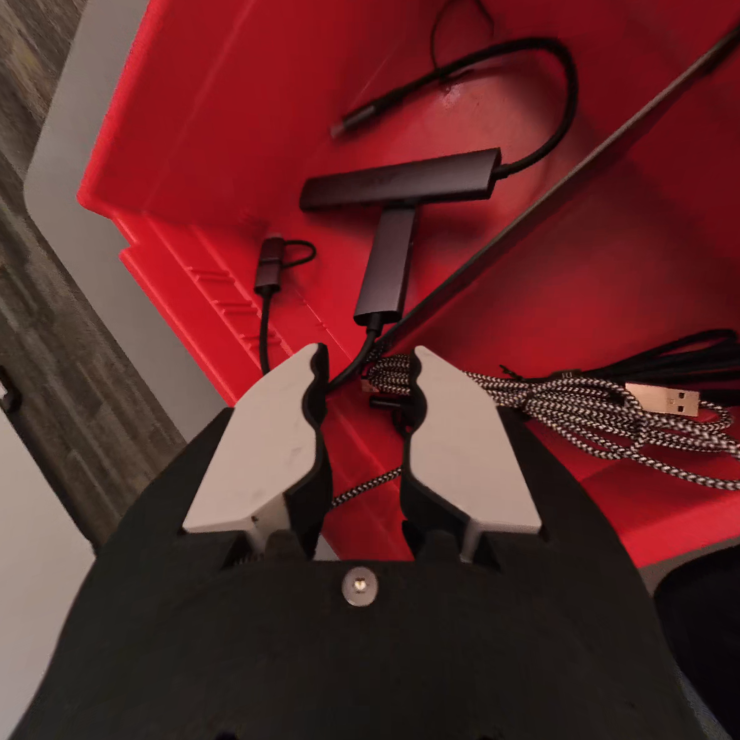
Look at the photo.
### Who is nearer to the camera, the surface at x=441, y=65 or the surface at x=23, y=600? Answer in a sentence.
Between the surface at x=441, y=65 and the surface at x=23, y=600, the lens is nearest to the surface at x=441, y=65.

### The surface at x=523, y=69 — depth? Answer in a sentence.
The camera sees the surface at x=523, y=69 at a depth of 15.7 cm.

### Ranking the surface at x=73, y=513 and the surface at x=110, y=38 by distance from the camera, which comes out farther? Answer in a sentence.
Of the pair the surface at x=73, y=513 and the surface at x=110, y=38, the one farther out is the surface at x=73, y=513.

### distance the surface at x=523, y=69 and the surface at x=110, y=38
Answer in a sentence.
A string stretched from the surface at x=523, y=69 to the surface at x=110, y=38 would measure 32.2 cm.

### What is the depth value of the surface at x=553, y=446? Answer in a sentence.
Measured from the camera, the surface at x=553, y=446 is 18.5 cm away.

